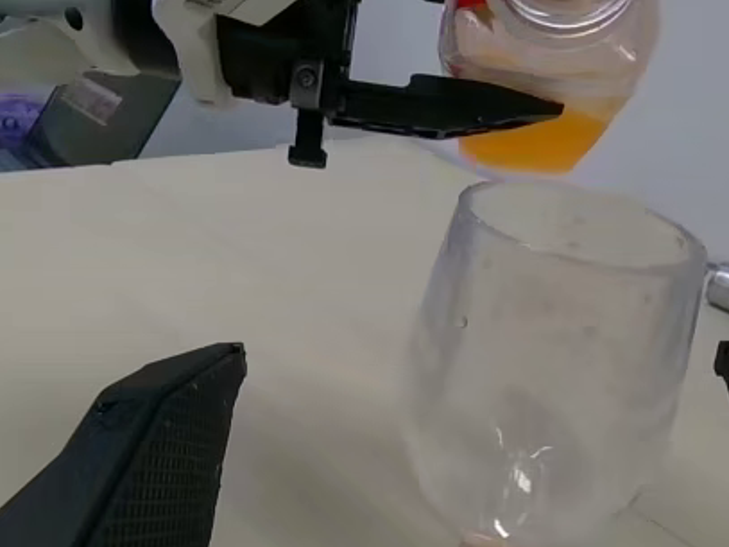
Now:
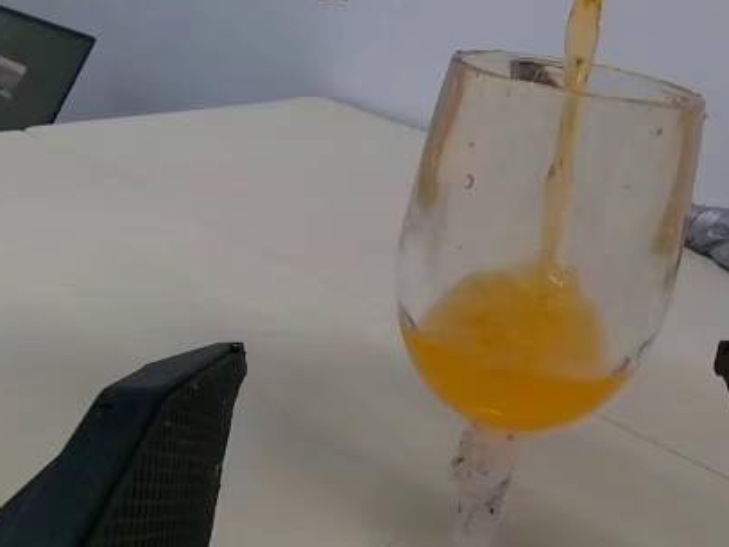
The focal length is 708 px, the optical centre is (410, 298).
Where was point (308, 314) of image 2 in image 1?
[349, 376]
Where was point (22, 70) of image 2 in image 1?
[117, 101]
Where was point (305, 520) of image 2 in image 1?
out of view
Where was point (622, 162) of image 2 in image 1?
[611, 321]
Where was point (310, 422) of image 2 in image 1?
[334, 493]
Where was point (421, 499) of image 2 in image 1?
out of view
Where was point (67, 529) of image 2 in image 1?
on the gripper
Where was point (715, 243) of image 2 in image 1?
out of view
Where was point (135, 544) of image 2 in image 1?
on the gripper
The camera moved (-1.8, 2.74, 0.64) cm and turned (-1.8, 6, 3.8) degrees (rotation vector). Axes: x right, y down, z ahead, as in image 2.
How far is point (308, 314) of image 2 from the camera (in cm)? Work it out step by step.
Same point in image 1: (349, 376)
Lens distortion: small
Corrected for the turn = (349, 376) rotated by (1.8, -6, -3.8) degrees = (278, 361)
Disparity in y = 361 − 314 = 47 px
Pixels from centre = 361 − 298 = 63 px
Depth = (focal length × move down − pixels from centre × move ahead) / disparity = (708 × 2.74 − 63 × 0.64) / 47 = (1939.92 − 40.32) / 47 = 1899.6 / 47 = 40.4 cm
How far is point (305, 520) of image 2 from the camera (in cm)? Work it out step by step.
Same point in image 1: out of view, so can't triangulate
Estimated depth ≈ 26.1 cm
